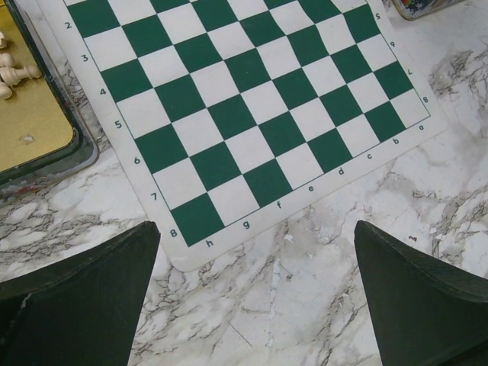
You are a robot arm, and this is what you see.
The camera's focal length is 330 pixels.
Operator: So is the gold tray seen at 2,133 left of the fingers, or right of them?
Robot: left
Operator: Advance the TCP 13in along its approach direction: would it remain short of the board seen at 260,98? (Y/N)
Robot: N
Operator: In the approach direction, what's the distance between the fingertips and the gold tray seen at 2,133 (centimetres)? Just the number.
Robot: 13.6
